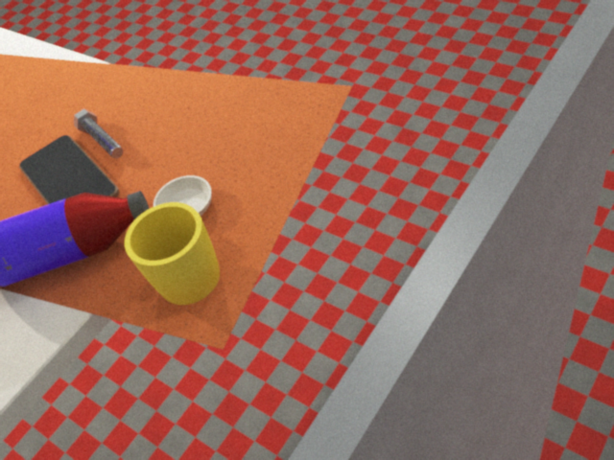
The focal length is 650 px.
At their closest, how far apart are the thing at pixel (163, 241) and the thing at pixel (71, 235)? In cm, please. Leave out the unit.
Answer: 4.0
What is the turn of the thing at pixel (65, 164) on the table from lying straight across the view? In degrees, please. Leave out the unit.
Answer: 51
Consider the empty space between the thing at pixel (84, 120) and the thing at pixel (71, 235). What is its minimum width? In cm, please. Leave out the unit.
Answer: 8.7
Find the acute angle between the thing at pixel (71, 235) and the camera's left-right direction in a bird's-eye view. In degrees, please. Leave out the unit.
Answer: 16
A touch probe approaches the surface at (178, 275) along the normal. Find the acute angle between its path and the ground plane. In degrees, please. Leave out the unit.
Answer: 3
